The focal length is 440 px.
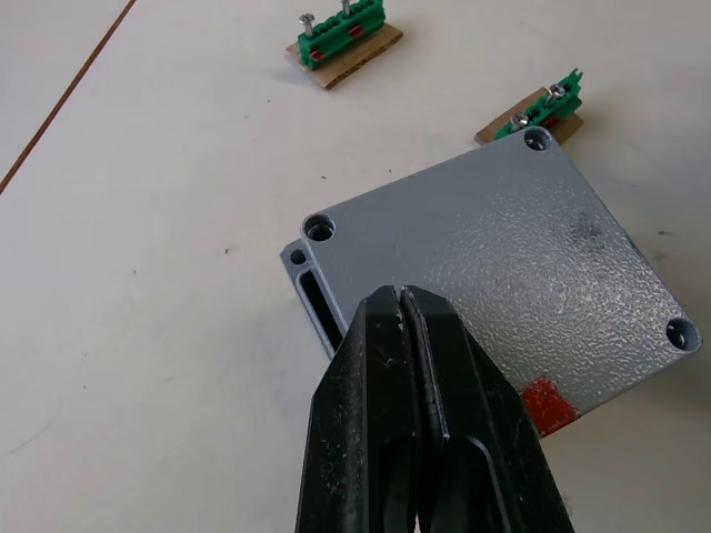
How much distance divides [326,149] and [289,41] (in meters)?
0.065

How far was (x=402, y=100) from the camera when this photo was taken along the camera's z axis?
7.85 inches

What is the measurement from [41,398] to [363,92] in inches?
6.94

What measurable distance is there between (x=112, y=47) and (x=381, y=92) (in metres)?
0.131

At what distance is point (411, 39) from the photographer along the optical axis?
213 mm

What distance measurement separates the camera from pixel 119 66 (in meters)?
0.202

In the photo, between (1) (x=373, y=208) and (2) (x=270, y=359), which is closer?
(1) (x=373, y=208)

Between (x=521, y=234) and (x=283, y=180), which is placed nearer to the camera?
(x=521, y=234)

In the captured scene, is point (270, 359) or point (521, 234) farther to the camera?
point (270, 359)

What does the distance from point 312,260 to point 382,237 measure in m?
0.019

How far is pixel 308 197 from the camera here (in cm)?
18.0

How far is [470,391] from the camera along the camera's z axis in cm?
6.4

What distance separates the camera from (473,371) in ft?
0.220

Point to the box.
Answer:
(306, 278)

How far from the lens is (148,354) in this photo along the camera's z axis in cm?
15.5

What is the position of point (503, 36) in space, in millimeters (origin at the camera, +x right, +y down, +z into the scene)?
(73, -114, 214)

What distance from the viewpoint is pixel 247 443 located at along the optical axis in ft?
0.475

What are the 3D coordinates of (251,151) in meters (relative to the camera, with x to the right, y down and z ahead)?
(-0.045, -0.049, 0.188)
